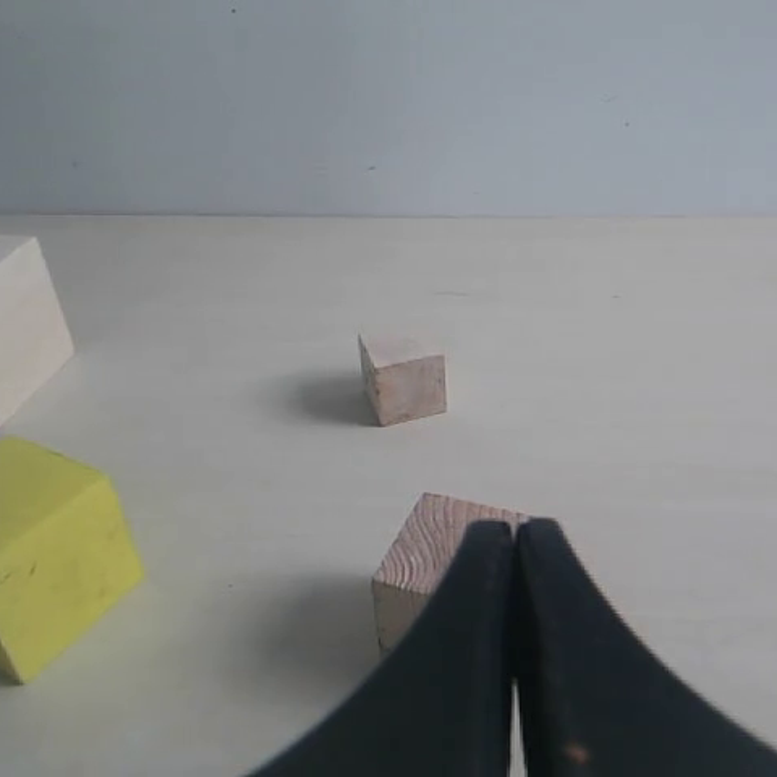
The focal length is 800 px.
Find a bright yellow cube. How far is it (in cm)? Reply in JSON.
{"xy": [52, 556], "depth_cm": 30.0}
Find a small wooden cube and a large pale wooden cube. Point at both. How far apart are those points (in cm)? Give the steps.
Small wooden cube: at (405, 381), depth ≈ 42.5 cm
Large pale wooden cube: at (21, 329), depth ≈ 45.7 cm
Offset across the image ≈ 22.3 cm
Depth offset = 45.7 − 42.5 = 3.2 cm
Straight-line distance = √(offset across the image² + depth offset²) = √(22.3² + 3.2²) = 22.5 cm
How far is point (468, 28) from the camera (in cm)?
59.8
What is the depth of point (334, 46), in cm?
60.8
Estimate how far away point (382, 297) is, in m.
0.56
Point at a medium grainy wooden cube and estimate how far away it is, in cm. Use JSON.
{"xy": [421, 573], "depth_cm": 28.4}
